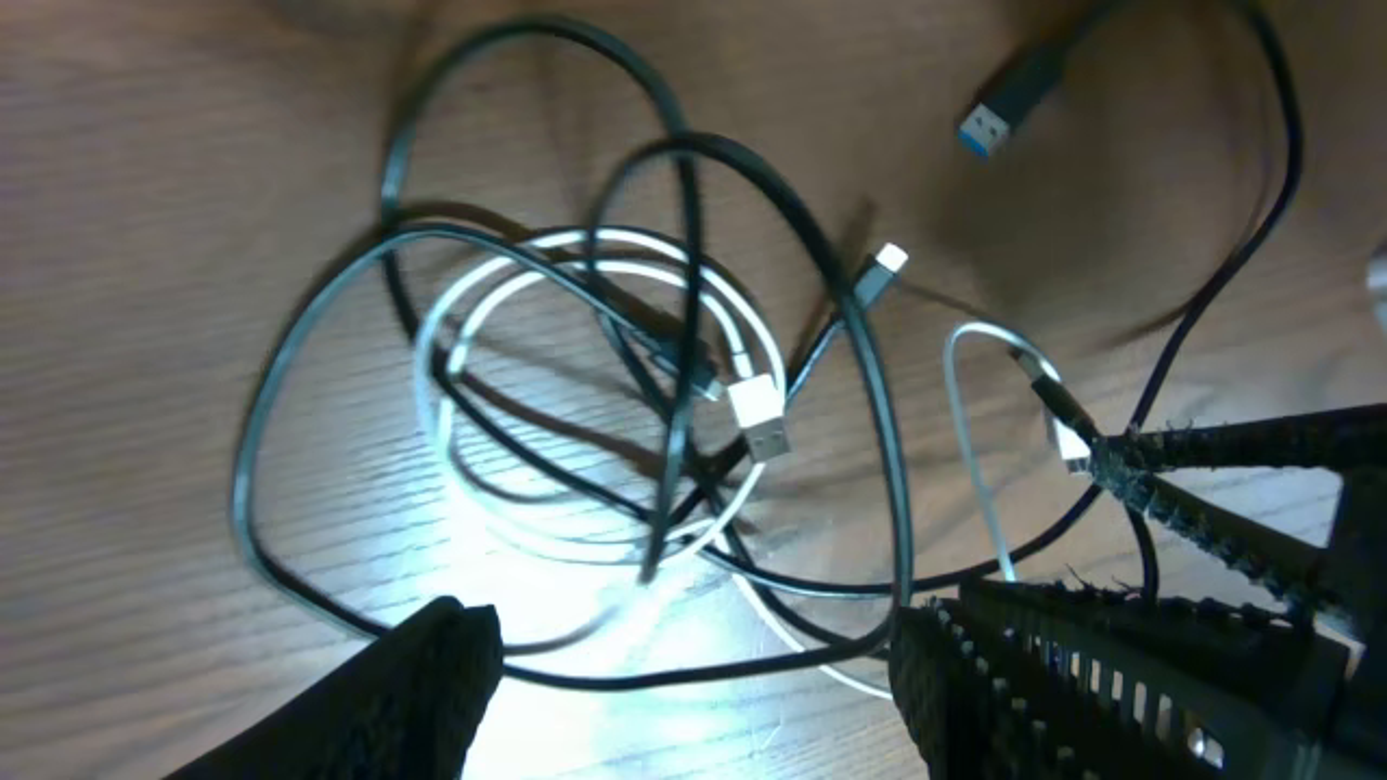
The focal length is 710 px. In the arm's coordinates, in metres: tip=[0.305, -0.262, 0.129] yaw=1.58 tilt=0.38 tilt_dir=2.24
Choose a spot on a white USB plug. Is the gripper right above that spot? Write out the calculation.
White USB plug: at (757, 406)
Spot straight below the gripper: (563, 403)
Error right in the picture ≈ 0.064 m
Error up in the picture ≈ -0.004 m
Picture right, in the arm's axes = (cos(yaw), sin(yaw)) = (cos(1.58), sin(1.58)) = (-0.009, 1.000)
Picture up, in the arm's axes = (-sin(yaw), cos(yaw)) = (-1.000, -0.009)
Move = error right × picture right + error up × picture up = 0.064 × (-0.009, 1.000) + (-0.004) × (-1.000, -0.009) = (0.003, 0.064) m
Goal = tip + move = (0.305, -0.262) + (0.003, 0.064) = (0.308, -0.198) m
Distance to move = √(0.003² + 0.064²) = 0.064 m
Lined up (within 0.02 m)? 0.064 ≥ 0.02, so no
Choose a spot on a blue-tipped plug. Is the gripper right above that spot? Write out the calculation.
Blue-tipped plug: at (1013, 109)
Spot straight below the gripper: (563, 403)
Error right in the picture ≈ 0.153 m
Error up in the picture ≈ 0.097 m
Picture right, in the arm's axes = (cos(yaw), sin(yaw)) = (cos(1.58), sin(1.58)) = (-0.009, 1.000)
Picture up, in the arm's axes = (-sin(yaw), cos(yaw)) = (-1.000, -0.009)
Move = error right × picture right + error up × picture up = 0.153 × (-0.009, 1.000) + 0.097 × (-1.000, -0.009) = (-0.098, 0.152) m
Goal = tip + move = (0.305, -0.262) + (-0.098, 0.152) = (0.207, -0.110) m
Distance to move = √((-0.098)² + 0.152²) = 0.181 m
Lined up (within 0.02 m)? 0.181 ≥ 0.02, so no
